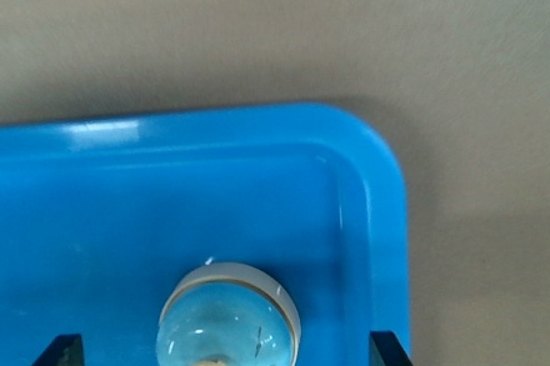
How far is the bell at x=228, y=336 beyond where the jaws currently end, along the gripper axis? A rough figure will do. about 26 millimeters
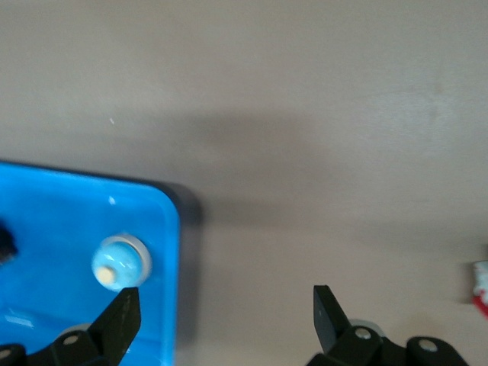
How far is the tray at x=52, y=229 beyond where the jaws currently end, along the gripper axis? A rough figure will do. about 213 millimeters
